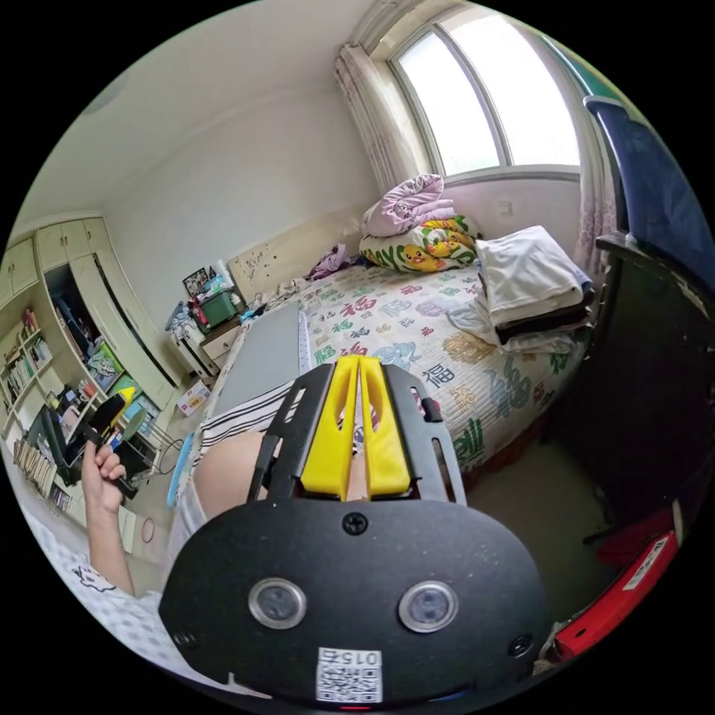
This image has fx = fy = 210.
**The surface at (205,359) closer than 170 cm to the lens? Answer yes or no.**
no

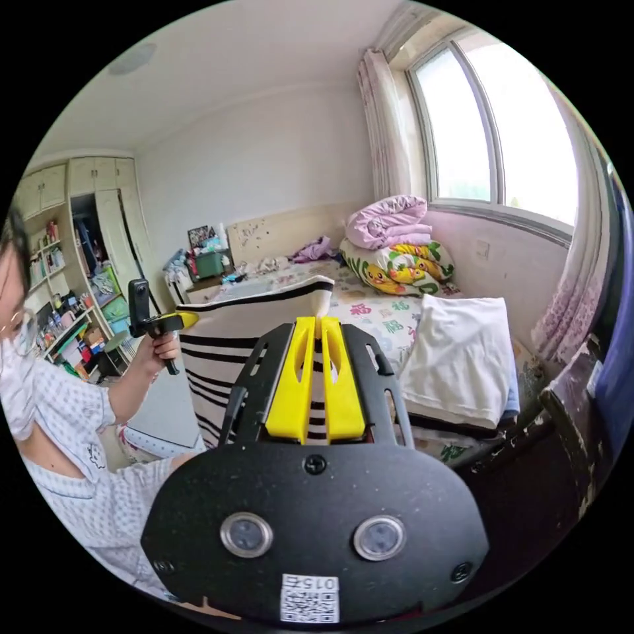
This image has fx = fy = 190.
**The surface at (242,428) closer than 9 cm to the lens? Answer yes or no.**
yes

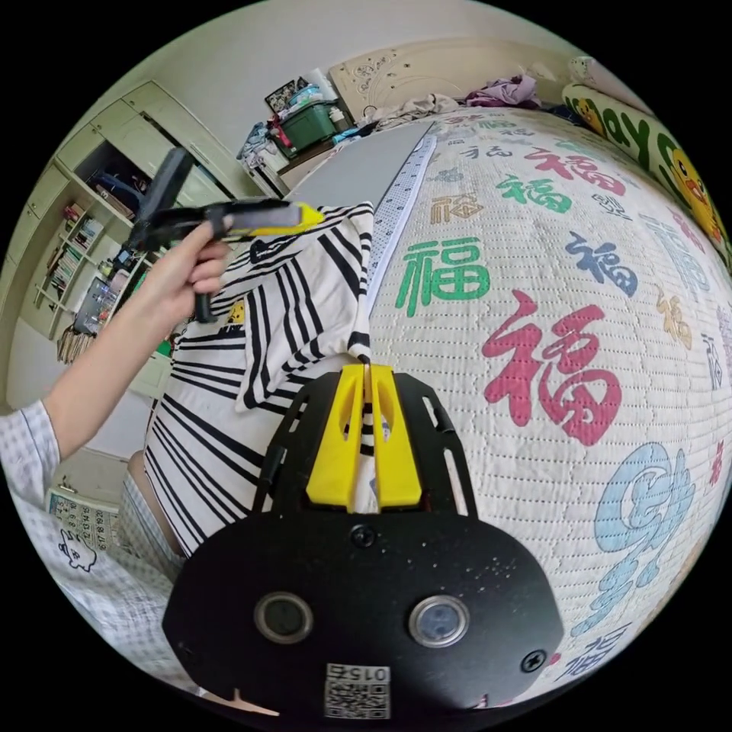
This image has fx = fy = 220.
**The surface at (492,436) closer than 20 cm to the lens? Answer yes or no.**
yes

